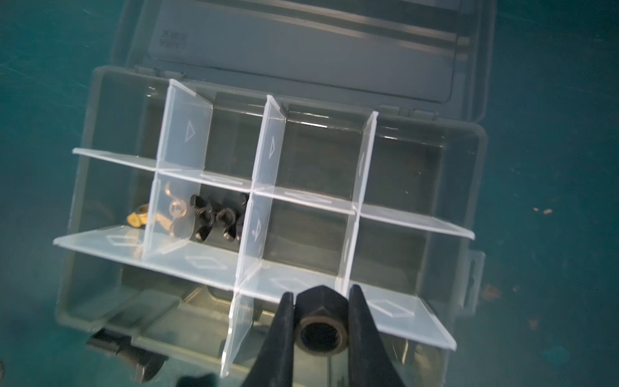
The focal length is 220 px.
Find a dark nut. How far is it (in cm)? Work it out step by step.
Position in the image: (321, 309)
Endpoints: (295, 320), (347, 320)
Span in the image = 347 − 295 = 52 px
True span ≈ 1.9 cm
Distance from the camera = focal length × true span ÷ span in the image = 220 × 1.9 ÷ 52 = 8.0 cm
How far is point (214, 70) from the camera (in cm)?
20.5
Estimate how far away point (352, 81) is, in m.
0.193
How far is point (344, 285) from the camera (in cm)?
14.2
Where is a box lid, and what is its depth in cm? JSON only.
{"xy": [398, 57], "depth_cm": 18.9}
